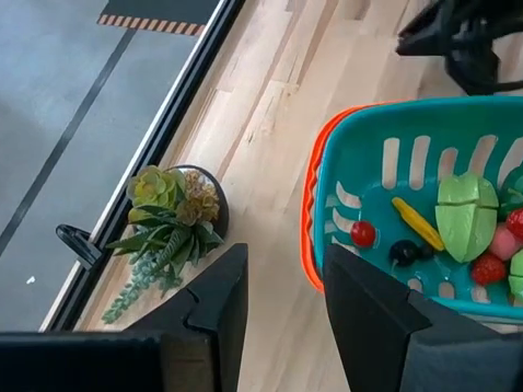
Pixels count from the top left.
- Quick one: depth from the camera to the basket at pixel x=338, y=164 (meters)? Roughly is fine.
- Roughly 0.33 meters from the viewpoint.
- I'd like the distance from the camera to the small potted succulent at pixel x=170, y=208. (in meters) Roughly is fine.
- It's roughly 0.32 meters from the lens.
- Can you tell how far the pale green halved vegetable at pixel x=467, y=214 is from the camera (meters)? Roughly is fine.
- Around 0.30 meters.
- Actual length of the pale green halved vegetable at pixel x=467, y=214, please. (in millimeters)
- That's around 78 millimeters.
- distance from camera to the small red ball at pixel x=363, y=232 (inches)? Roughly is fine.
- Roughly 13 inches from the viewpoint.
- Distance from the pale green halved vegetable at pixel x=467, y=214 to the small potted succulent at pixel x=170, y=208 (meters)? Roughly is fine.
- Straight line: 0.26 meters.
